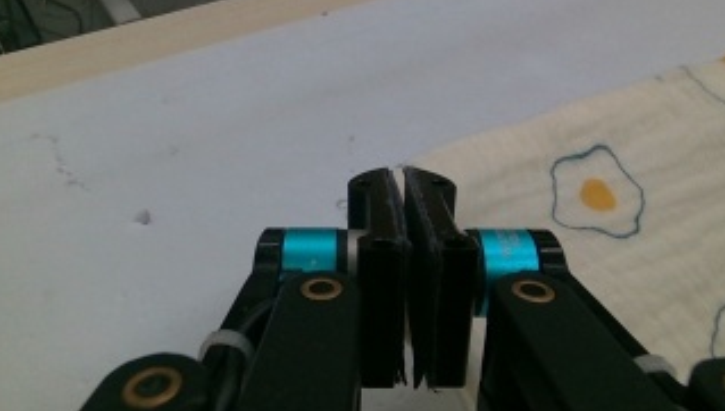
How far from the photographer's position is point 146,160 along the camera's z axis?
191mm

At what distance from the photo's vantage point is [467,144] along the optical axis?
202 mm

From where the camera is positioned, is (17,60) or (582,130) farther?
(17,60)

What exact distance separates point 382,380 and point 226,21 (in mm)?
234

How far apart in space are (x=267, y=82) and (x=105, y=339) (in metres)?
0.128

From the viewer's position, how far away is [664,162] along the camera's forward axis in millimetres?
200

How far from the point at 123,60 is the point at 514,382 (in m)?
0.241

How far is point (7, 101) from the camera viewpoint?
0.691 ft

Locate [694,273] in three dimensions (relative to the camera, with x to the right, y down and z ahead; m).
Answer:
(0.111, 0.023, 0.168)

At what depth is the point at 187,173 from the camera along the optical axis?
0.615 feet

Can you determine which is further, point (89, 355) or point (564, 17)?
point (564, 17)

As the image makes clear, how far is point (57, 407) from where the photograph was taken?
133 mm

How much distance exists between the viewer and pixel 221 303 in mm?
154

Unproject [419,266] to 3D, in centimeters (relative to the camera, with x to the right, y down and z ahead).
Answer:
(1.0, 1.0, 8.4)

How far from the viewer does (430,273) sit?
8.0cm

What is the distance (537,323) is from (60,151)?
19.6cm

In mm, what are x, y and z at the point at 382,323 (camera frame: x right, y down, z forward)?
(3, 19, 80)

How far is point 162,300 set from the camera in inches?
6.07

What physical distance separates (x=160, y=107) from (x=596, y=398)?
0.203 meters

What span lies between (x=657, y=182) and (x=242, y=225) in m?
0.159

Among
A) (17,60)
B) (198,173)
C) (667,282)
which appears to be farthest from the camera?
(17,60)

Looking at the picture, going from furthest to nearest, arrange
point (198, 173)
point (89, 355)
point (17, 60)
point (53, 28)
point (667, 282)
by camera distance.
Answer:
point (53, 28), point (17, 60), point (198, 173), point (667, 282), point (89, 355)
